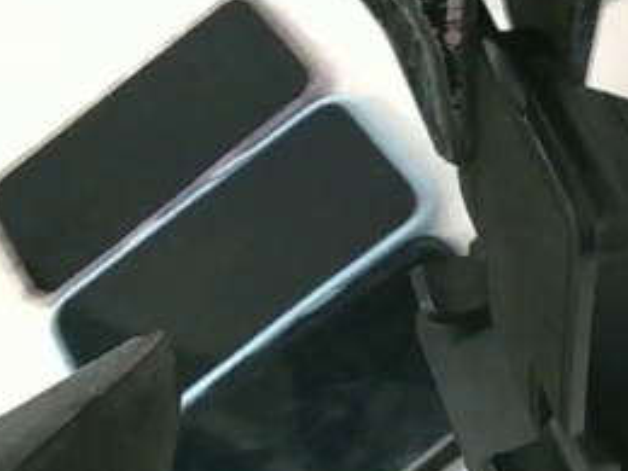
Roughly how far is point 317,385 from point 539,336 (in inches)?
7.26

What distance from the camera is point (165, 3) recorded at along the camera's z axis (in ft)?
1.61

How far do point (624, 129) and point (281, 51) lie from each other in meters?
0.27

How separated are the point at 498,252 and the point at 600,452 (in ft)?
0.16

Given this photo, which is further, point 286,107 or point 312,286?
point 286,107

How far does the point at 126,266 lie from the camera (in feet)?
1.39

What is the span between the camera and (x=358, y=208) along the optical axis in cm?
39.5

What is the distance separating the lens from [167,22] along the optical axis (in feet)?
1.59

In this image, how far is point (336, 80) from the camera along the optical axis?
0.44 metres

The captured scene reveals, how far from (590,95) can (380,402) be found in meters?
0.20

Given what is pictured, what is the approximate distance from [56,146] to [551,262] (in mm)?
330

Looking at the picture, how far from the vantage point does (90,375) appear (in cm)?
12.9

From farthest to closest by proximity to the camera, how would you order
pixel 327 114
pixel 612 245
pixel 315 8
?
pixel 315 8, pixel 327 114, pixel 612 245

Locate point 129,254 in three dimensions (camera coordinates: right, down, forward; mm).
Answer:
(-71, 8, 427)

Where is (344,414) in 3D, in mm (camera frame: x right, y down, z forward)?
(12, 62, 363)

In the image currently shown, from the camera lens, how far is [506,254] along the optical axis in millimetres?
201

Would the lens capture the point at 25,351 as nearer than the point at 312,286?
No

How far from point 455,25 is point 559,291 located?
49 millimetres

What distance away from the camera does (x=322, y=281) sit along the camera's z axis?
0.39m

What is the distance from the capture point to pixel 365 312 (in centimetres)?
37.6

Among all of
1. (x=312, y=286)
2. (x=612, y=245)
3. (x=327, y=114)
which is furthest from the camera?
(x=327, y=114)

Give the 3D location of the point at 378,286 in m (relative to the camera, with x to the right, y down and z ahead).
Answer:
(0.024, 0.018, 0.379)
